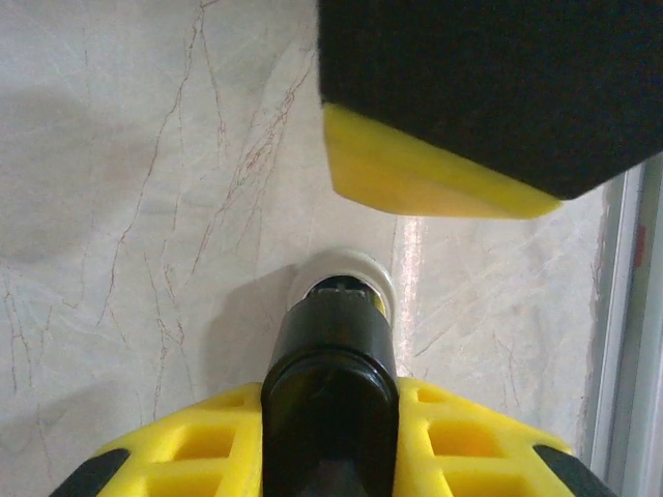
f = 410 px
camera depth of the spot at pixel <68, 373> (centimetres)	12.8
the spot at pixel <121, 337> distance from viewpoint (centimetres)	13.1
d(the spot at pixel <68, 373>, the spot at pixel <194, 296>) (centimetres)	4.6
